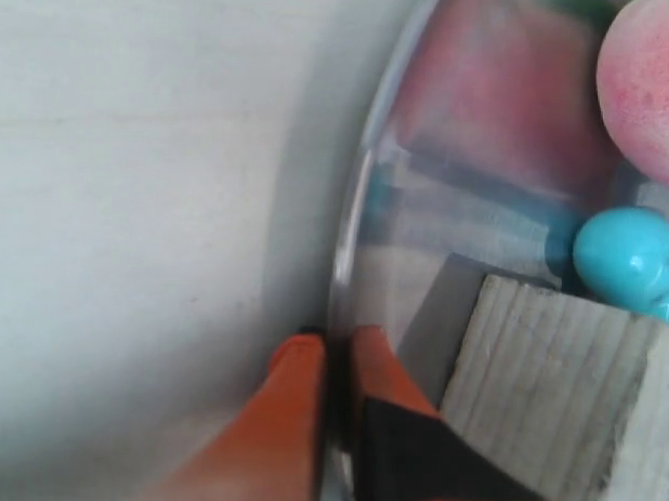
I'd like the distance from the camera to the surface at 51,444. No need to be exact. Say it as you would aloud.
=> One hundred millimetres
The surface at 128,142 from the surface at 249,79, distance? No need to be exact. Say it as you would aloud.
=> Twenty-eight millimetres
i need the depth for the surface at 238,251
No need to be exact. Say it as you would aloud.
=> One hundred sixteen millimetres
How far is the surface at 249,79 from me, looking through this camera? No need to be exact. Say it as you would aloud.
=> One hundred ten millimetres
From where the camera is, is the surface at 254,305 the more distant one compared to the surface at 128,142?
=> Yes
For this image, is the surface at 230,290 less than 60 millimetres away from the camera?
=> No
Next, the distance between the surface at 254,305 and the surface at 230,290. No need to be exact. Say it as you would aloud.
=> Seven millimetres
